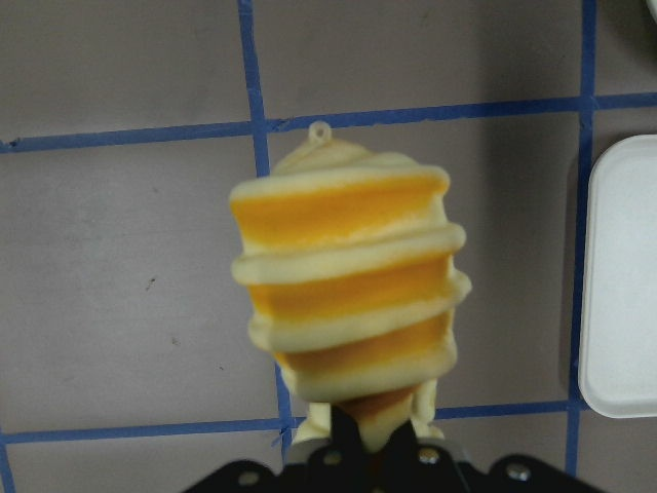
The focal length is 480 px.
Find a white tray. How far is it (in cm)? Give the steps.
Pixel: (619, 310)
Edges: (617, 143), (617, 417)
Span in pixels = 417 - 143 = 274 px
True span ≈ 22.0 cm
Distance from the camera = focal length × true span / span in pixels = 480 × 22.0 / 274 = 38.5 cm
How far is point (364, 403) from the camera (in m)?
0.129
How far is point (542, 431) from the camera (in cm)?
40.0
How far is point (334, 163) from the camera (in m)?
0.119
